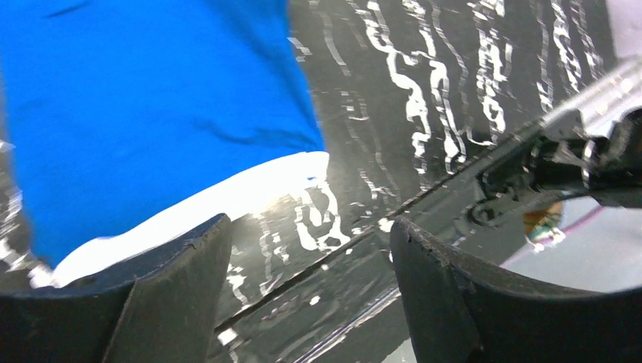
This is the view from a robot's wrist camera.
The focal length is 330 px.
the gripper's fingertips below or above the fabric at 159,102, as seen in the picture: Below.
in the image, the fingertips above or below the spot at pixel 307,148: Below.
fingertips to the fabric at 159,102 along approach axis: 0.092 m.
